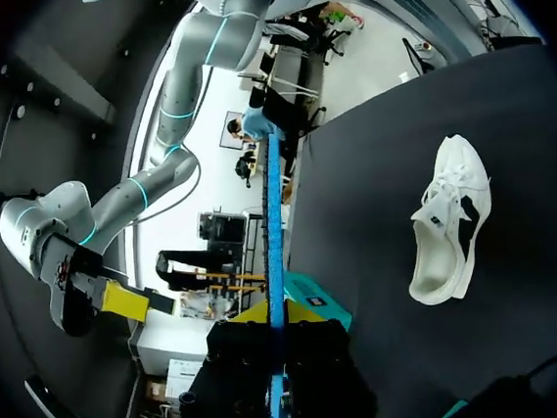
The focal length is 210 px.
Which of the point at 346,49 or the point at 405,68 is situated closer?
the point at 405,68

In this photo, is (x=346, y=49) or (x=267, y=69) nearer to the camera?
(x=346, y=49)

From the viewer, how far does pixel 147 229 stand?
287.5 cm

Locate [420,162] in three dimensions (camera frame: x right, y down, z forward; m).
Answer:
(0.307, -0.107, 0.365)

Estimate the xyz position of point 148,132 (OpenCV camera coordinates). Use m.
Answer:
(-2.119, -1.283, 2.737)

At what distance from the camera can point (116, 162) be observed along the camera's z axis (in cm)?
233.2

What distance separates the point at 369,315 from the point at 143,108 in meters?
3.486

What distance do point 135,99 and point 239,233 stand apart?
2734 millimetres

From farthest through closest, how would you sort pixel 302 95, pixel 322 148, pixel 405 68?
pixel 302 95 → pixel 405 68 → pixel 322 148

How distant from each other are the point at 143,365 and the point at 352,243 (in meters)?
4.168

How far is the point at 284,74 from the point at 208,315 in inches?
184.36

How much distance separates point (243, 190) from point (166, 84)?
2.911 metres

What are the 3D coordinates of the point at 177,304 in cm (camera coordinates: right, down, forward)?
(-181.9, 169.3, 310.4)

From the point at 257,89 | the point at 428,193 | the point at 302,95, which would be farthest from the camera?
the point at 302,95

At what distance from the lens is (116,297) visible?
115mm

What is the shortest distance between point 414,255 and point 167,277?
247.5 centimetres

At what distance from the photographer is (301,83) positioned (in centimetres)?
342.8

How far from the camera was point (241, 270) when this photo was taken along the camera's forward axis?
288.9 centimetres

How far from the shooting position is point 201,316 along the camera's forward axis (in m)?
3.209

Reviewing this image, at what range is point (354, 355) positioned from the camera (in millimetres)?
448

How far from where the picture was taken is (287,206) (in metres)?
2.950

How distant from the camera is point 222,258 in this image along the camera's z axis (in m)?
2.417

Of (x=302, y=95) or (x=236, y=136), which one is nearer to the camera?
(x=236, y=136)
